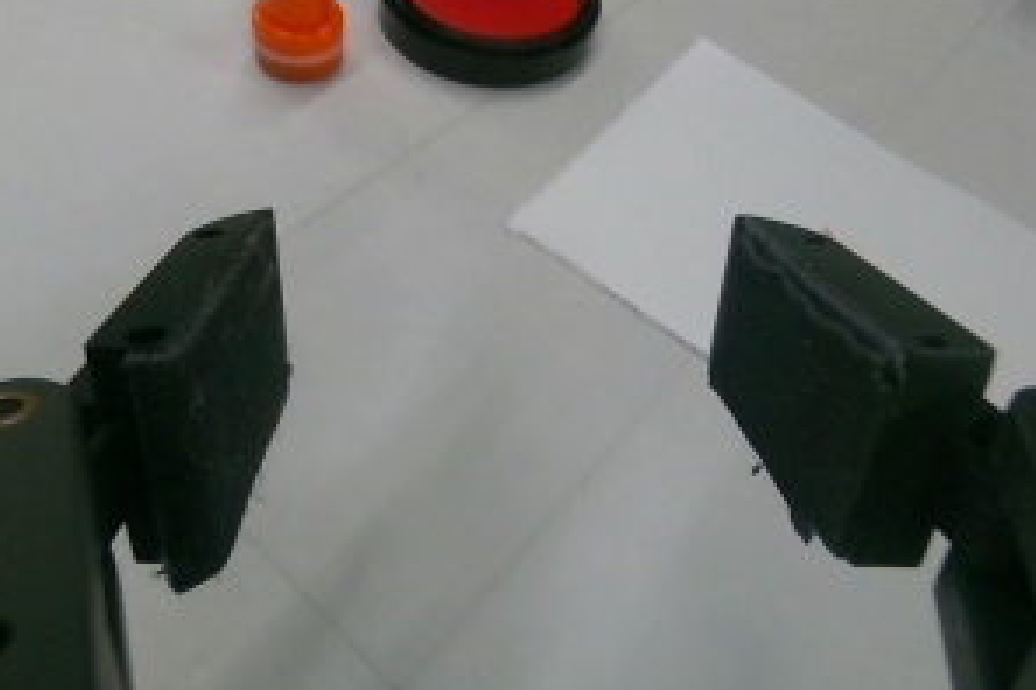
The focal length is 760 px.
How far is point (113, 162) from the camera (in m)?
0.192
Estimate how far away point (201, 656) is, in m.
0.133
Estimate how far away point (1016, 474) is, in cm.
7.0
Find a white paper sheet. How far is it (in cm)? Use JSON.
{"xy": [722, 148], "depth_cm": 22.1}
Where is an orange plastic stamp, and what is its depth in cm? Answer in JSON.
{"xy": [299, 15], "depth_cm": 20.5}
